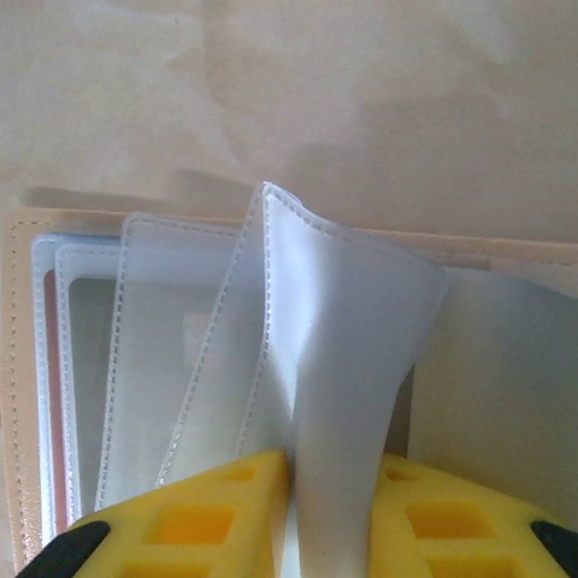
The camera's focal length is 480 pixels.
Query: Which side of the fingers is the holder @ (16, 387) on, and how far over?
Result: 7.3 centimetres left.
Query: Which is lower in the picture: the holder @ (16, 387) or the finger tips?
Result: The finger tips.
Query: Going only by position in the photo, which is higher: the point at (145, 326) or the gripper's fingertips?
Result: The point at (145, 326).
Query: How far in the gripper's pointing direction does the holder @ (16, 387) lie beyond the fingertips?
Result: 2.3 centimetres.
